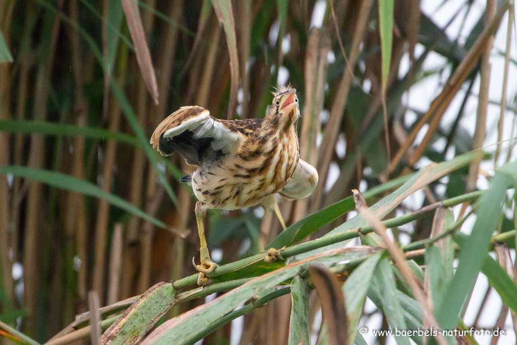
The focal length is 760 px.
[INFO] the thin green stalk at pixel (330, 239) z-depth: 27.7 inches
